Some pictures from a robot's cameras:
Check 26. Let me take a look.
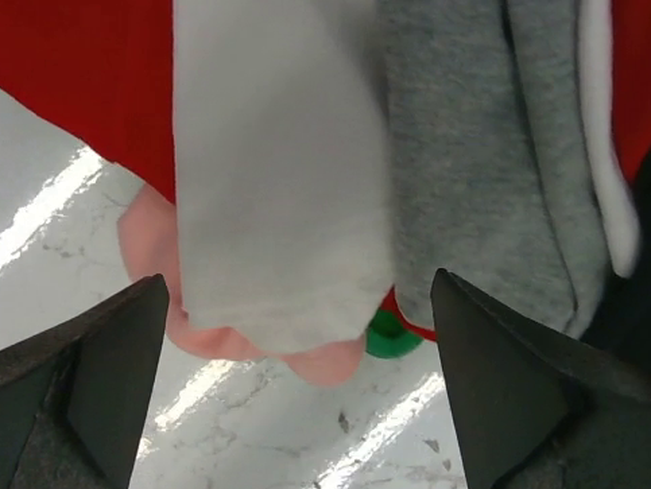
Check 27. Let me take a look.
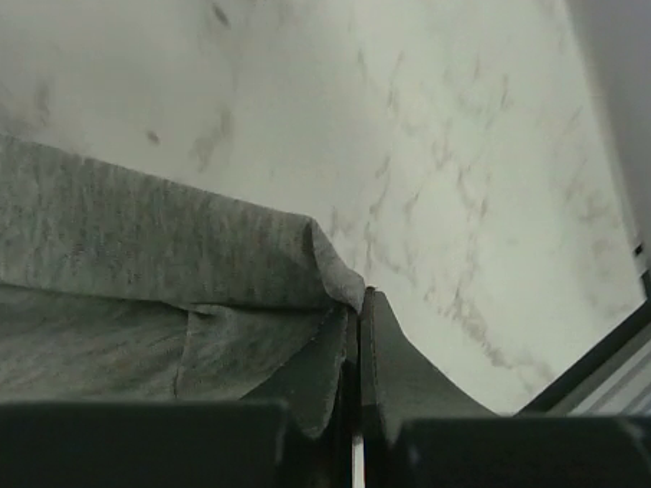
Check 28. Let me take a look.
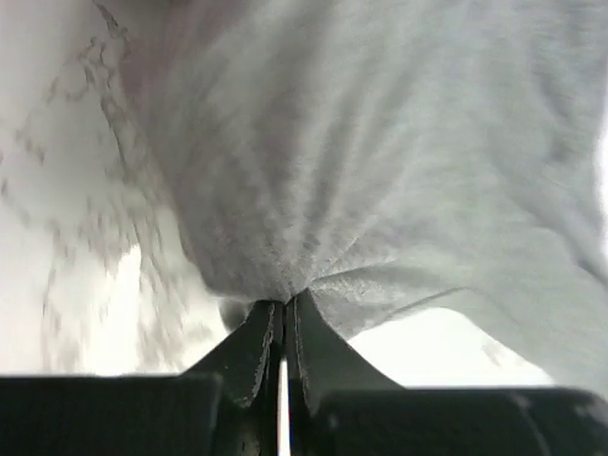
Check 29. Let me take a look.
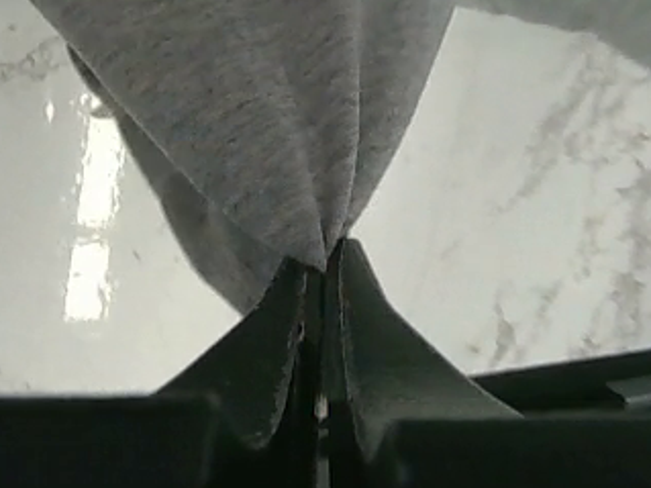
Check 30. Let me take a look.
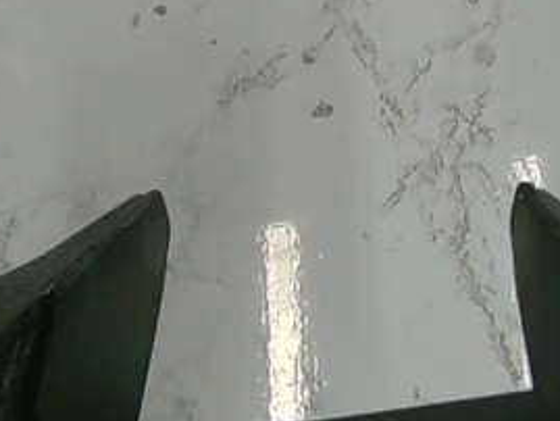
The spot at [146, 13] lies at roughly 0.35 m from the camera.
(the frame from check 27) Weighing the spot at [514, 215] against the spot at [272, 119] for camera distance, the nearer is the spot at [272, 119].
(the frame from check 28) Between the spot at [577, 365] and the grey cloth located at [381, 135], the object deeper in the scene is the spot at [577, 365].
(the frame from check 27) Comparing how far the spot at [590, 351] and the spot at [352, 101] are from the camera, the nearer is the spot at [352, 101].
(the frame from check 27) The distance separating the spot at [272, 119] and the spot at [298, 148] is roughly 0.02 m.
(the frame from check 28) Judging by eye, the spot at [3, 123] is 0.15 m from the camera.
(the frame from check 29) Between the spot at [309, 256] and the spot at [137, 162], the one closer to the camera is the spot at [309, 256].
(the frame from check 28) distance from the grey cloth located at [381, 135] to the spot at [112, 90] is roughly 0.12 m
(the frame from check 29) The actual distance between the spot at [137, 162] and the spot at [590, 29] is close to 0.24 m.
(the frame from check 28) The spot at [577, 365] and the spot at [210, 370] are 0.39 m apart.
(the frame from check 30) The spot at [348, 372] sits 0.38 m from the camera.
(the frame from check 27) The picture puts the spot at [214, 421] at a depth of 0.03 m.
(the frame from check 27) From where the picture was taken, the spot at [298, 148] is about 0.35 m away.
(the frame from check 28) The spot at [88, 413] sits 0.03 m from the camera.
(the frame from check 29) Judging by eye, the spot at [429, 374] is 0.09 m from the camera.
